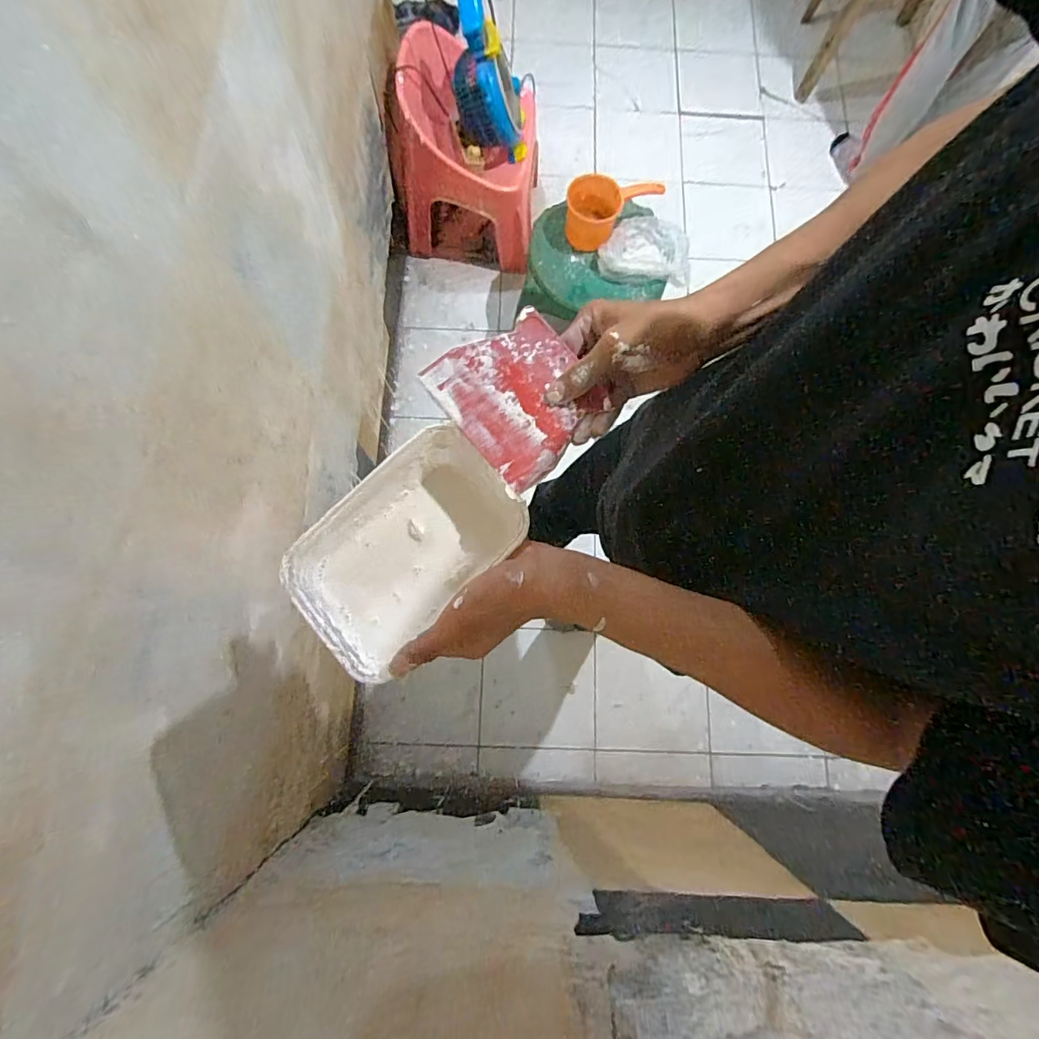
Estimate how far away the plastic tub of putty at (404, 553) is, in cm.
37.2
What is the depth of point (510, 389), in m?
0.37
